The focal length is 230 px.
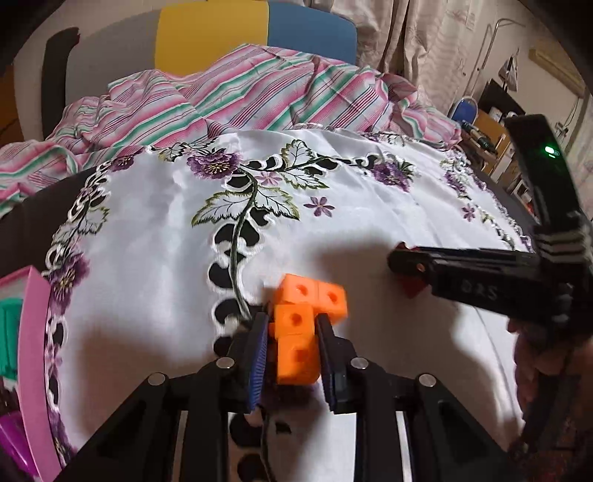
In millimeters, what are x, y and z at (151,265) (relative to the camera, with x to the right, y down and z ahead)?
(-103, 5, 146)

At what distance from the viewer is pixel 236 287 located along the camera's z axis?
14.5 centimetres

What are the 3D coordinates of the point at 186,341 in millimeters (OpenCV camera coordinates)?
(-63, 50, 120)

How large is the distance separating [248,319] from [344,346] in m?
0.064

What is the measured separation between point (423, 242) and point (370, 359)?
5.79 inches

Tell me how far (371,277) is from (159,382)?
0.159 m

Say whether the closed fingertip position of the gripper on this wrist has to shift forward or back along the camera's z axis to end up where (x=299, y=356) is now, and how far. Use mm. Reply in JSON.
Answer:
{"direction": "back", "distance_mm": 30}

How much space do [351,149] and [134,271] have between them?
0.307m

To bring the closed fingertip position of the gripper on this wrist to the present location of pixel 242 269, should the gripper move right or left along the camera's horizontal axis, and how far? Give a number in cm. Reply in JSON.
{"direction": "left", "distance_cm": 3.3}

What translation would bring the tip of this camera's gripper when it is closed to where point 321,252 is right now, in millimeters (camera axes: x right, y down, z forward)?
(24, -40, 48)

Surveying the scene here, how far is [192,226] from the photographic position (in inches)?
6.78

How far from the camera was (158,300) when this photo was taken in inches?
5.19

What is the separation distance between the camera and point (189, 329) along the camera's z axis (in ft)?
0.410

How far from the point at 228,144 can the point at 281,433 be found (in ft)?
1.003

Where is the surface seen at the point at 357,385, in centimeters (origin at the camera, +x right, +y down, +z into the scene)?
(2.4, 4.5, 7.0)

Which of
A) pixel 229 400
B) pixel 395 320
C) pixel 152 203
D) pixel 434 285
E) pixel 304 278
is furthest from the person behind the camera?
pixel 152 203

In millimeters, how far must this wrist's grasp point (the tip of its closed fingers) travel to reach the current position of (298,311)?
17

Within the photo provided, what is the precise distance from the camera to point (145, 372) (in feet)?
0.338

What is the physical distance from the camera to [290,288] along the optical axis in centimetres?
12.4

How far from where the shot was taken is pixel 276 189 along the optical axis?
0.216 m

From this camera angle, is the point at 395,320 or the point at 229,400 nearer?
the point at 229,400

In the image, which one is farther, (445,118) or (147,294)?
(445,118)

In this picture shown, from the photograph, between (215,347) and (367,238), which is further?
(367,238)

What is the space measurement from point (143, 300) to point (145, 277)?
0.059 feet

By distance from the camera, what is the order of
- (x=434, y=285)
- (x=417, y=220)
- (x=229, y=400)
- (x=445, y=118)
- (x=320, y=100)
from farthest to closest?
(x=445, y=118) > (x=320, y=100) > (x=417, y=220) > (x=434, y=285) > (x=229, y=400)

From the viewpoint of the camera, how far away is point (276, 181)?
0.735 feet

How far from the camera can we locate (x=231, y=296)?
14.1 cm
